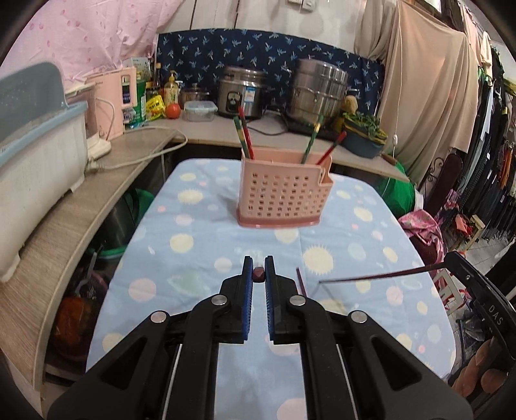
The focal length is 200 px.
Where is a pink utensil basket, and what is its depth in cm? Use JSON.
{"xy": [282, 193], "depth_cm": 36.0}
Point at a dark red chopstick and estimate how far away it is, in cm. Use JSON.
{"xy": [339, 139], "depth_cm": 31.1}
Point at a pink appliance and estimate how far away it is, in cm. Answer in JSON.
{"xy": [115, 88], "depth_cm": 42.9}
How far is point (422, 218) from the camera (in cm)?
89.0
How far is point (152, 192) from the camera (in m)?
0.720
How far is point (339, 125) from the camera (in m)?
0.880
